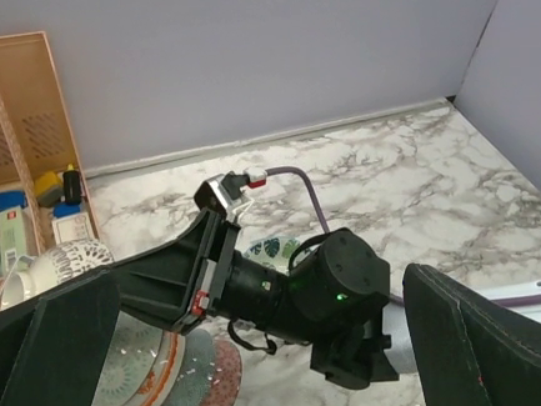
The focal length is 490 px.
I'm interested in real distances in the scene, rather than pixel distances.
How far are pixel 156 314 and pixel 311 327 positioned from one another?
13.6 cm

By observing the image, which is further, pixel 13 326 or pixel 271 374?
pixel 271 374

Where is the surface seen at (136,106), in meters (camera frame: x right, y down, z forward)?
(-0.226, -0.163, 0.839)

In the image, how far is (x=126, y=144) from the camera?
2.900 ft

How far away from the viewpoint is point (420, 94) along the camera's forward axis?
1116 mm

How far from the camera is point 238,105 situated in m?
0.921

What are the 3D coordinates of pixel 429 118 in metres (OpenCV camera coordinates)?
(0.357, -0.191, 1.094)

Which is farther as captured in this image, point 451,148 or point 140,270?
point 451,148

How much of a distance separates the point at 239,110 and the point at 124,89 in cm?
21.9

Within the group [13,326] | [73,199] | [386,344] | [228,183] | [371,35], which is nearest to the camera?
[13,326]

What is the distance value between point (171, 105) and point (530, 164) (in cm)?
74.5

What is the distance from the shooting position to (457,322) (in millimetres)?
102

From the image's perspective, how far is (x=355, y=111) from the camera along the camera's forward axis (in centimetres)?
106.6

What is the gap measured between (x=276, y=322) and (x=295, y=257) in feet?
0.258

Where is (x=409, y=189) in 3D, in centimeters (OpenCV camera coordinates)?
(26.6, -2.6, 93.4)

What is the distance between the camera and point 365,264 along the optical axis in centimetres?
39.4

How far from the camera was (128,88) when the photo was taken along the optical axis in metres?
0.809

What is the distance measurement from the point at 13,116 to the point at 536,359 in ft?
2.706

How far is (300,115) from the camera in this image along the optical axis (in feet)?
3.288

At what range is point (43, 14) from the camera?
681 millimetres

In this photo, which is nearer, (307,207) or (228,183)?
(228,183)

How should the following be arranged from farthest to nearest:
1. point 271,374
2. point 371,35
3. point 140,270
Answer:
1. point 371,35
2. point 271,374
3. point 140,270

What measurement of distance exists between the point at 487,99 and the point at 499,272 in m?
0.457
